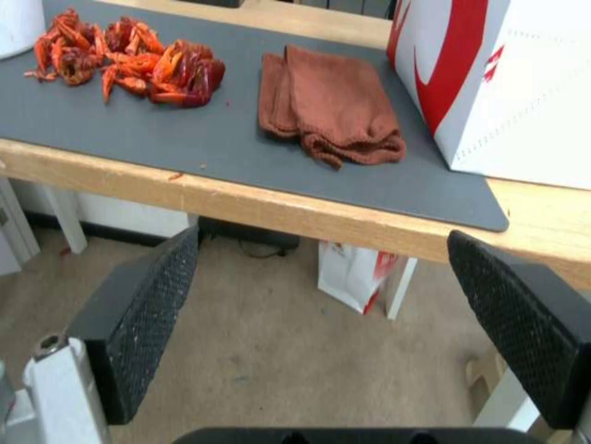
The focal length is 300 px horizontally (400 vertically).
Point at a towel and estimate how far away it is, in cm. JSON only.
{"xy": [327, 100], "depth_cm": 33.5}
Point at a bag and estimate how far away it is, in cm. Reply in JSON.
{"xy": [351, 272], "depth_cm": 107.6}
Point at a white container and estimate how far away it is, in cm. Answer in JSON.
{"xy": [28, 26], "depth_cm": 36.8}
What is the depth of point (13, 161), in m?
0.250
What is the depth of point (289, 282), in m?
1.165
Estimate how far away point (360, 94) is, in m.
0.355
